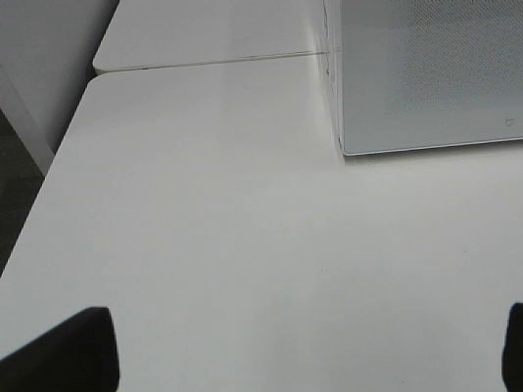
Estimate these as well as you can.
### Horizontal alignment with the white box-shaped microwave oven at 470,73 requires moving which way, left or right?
Right.

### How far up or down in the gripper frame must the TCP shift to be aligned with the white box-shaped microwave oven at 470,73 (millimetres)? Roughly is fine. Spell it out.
Up: thirty-five millimetres.

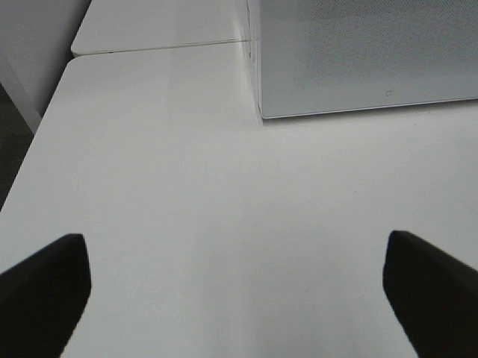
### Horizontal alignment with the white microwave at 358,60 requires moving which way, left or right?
Right.

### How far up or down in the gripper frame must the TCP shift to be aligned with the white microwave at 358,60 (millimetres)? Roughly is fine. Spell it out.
Up: twenty-nine millimetres.

